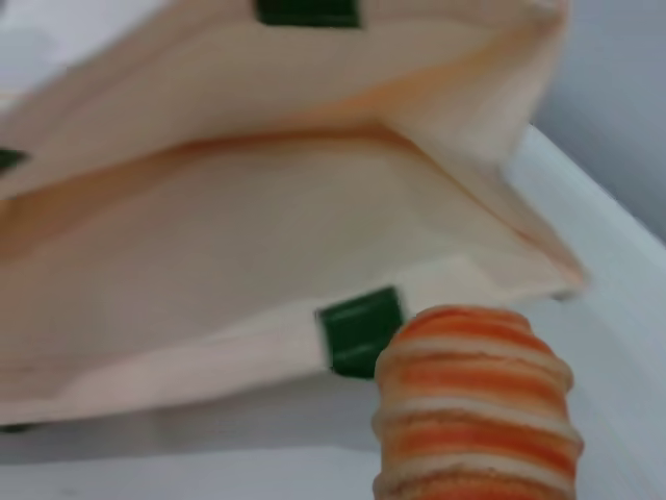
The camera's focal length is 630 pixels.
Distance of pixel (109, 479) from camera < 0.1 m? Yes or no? no
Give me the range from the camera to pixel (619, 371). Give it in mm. Pixel (619, 371) has a depth from the camera of 321 mm.
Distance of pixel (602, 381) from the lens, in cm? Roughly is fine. Pixel (602, 381) lies at roughly 32 cm from the camera.
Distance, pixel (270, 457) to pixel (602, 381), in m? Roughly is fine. The 3D distance between pixel (270, 457) and pixel (602, 381) comes to 0.17 m.
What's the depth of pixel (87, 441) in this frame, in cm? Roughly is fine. Measured from the camera, pixel (87, 441) is 29 cm away.
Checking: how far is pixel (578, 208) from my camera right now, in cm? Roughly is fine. In this image, the depth of pixel (578, 208) is roughly 40 cm.
